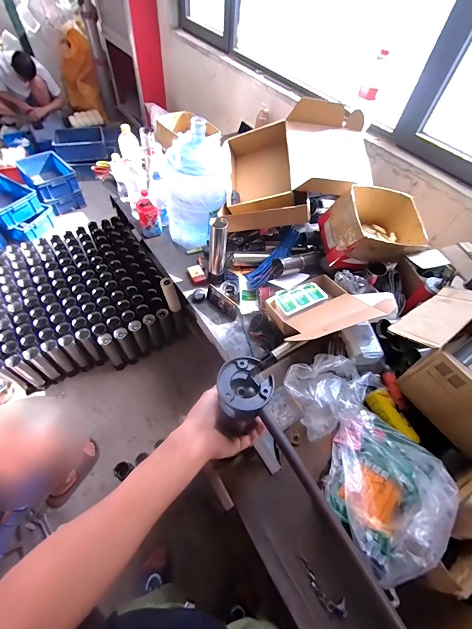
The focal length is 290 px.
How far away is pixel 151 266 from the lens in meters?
1.76

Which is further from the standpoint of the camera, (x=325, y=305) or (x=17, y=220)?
(x=17, y=220)

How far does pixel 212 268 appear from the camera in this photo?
123.1 cm

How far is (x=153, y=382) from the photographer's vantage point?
167.8 centimetres

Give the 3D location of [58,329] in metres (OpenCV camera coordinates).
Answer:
(-0.896, 0.076, 1.468)

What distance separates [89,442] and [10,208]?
5.661 ft

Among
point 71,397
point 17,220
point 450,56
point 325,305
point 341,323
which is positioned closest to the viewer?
point 341,323

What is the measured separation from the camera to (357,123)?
1.31 m

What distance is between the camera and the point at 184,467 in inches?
14.04

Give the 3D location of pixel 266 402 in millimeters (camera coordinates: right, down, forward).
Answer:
(39, 111, 369)

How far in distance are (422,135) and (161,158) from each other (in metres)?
1.18

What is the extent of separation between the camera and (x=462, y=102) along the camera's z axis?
1.19 meters

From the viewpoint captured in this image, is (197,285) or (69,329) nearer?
(197,285)

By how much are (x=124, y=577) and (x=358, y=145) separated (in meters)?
2.07

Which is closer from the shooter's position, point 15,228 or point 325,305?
point 325,305

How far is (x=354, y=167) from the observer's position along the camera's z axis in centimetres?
125.2

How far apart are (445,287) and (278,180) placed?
2.728 feet

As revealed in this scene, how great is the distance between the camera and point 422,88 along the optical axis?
1.25 meters

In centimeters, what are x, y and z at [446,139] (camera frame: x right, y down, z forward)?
(92.0, -76.6, 127.4)

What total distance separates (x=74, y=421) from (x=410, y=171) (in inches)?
81.68

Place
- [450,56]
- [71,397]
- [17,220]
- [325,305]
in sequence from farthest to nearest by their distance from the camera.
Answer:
1. [17,220]
2. [71,397]
3. [450,56]
4. [325,305]

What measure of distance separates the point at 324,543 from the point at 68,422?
133.8cm

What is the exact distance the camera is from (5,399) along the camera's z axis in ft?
3.10
